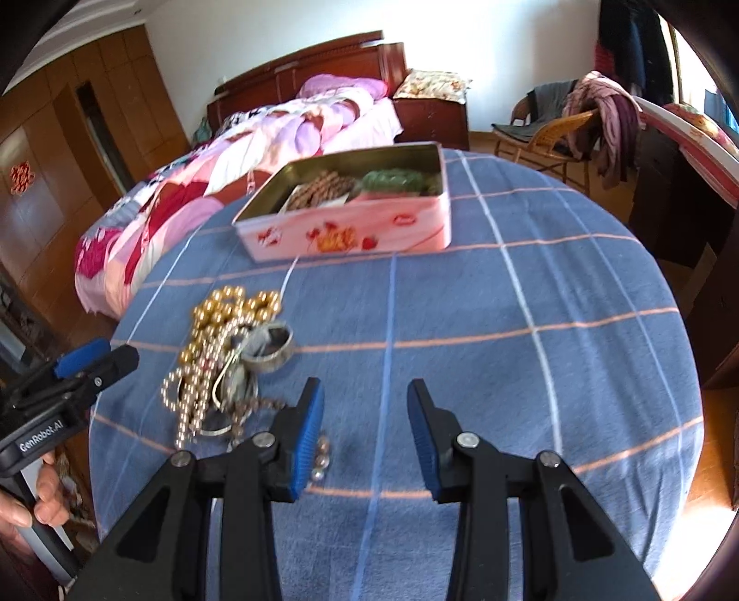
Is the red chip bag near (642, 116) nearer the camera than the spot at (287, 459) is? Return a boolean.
I can't tell, because I don't see any red chip bag.

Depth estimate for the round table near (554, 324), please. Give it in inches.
5.9 inches

